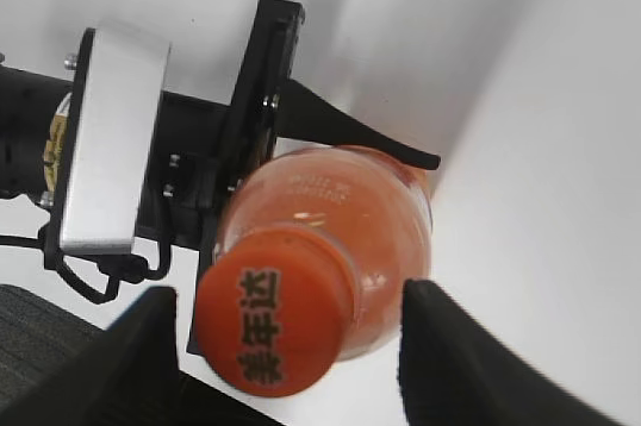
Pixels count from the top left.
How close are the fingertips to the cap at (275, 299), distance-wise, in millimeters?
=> 20 millimeters
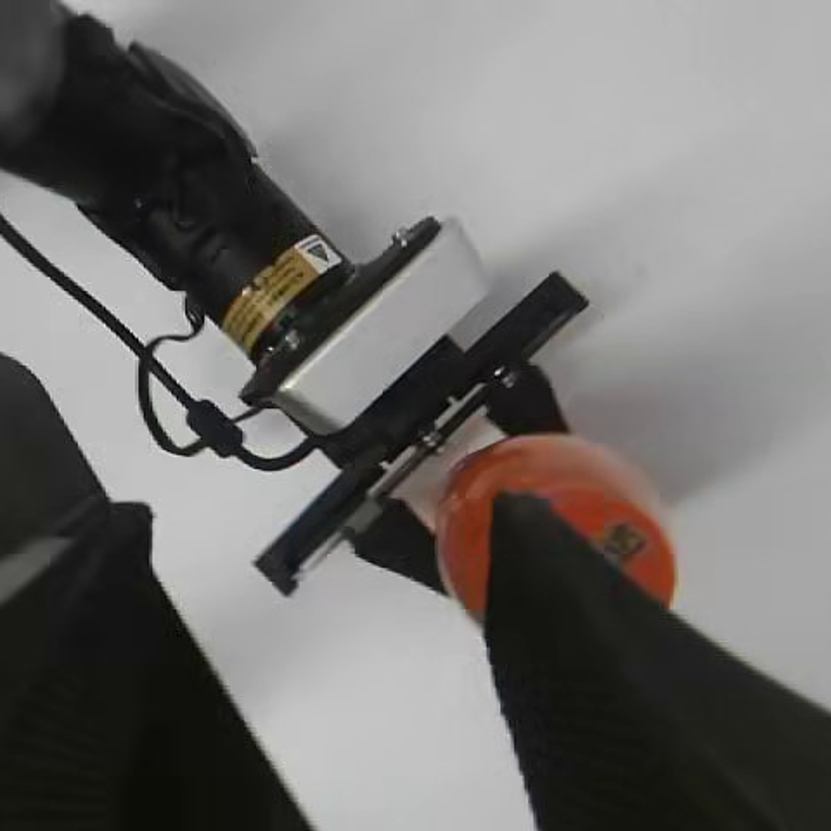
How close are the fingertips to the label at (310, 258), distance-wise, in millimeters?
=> 206 millimeters
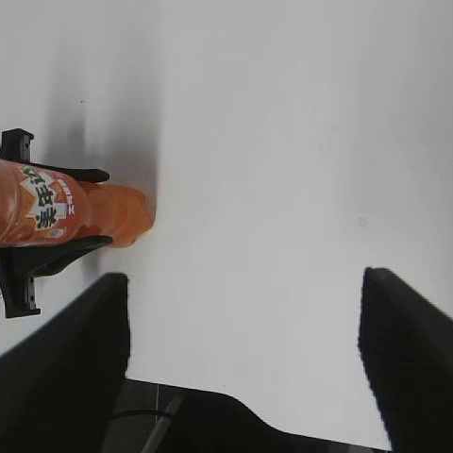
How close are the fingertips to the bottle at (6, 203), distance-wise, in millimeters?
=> 238 millimeters
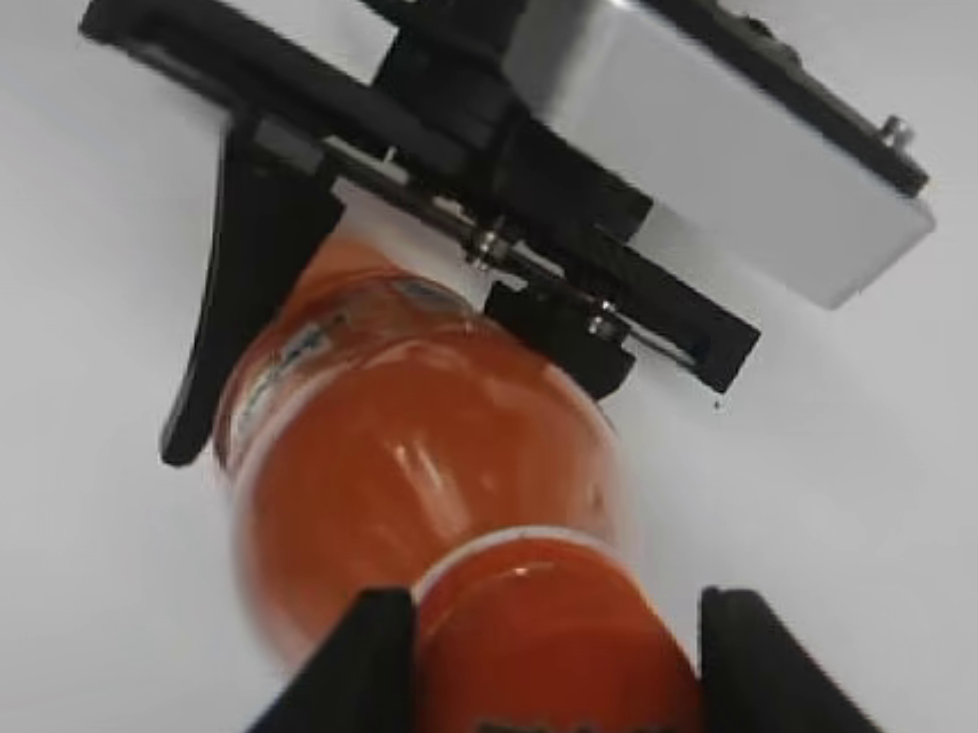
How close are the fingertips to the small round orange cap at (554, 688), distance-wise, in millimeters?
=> 16 millimeters
